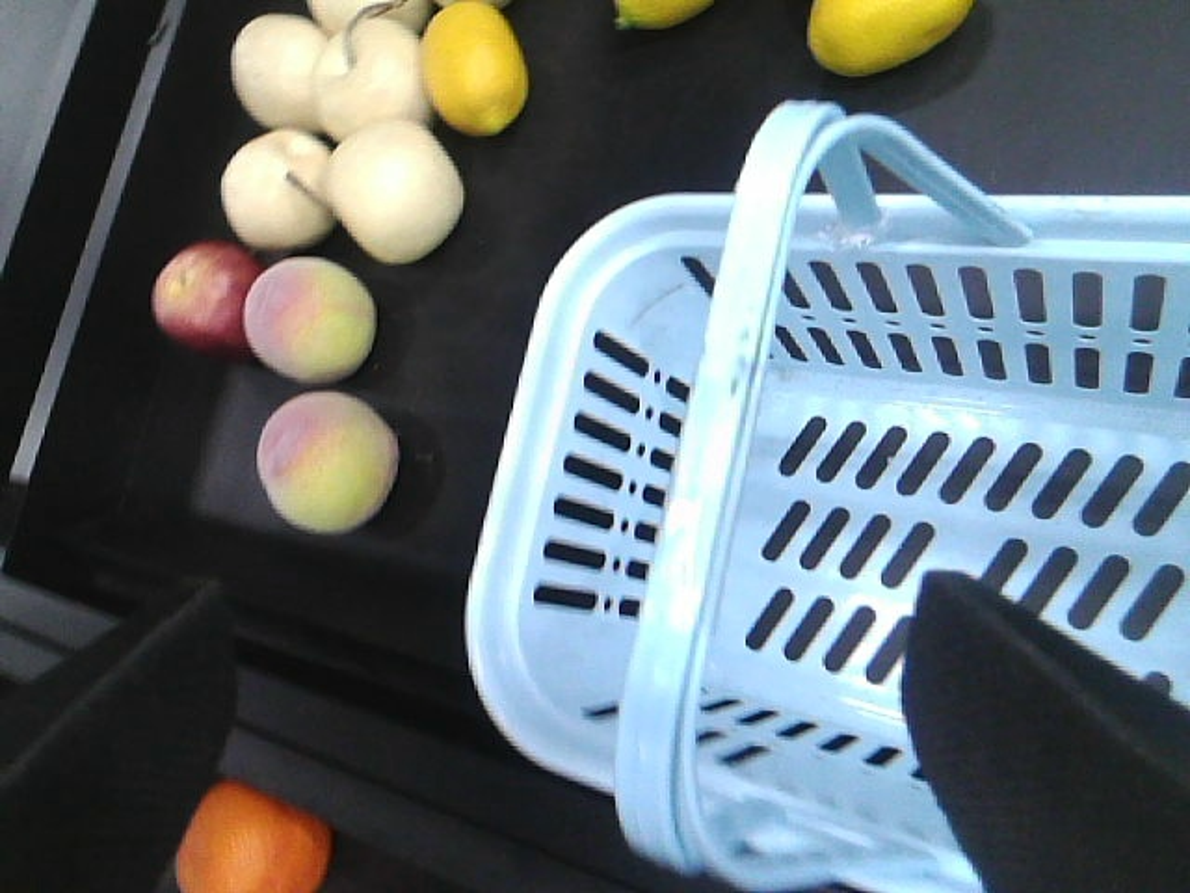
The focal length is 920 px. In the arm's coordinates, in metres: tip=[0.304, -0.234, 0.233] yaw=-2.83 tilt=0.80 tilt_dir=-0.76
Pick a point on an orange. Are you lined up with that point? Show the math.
Orange: at (253, 838)
Spot straight below the gripper: (884, 678)
Gap right in the picture: about -0.304 m
Gap up in the picture: about -0.076 m
Picture right, in the arm's axes = (cos(yaw), sin(yaw)) = (cos(-2.83), sin(-2.83)) = (-0.952, -0.307)
Picture up, in the arm's axes = (-sin(yaw), cos(yaw)) = (0.307, -0.952)
Move = gap right * picture right + gap up * picture up = -0.304 * (-0.952, -0.307) + (-0.076) * (0.307, -0.952) = (0.266, 0.166) m
New position = tip + move = (0.304, -0.234) + (0.266, 0.166) = (0.570, -0.068) m
Distance to move = sqrt(0.266^2 + 0.166^2) = 0.314 m
Lined up (within 0.02 m)? 0.314 >= 0.02, so no
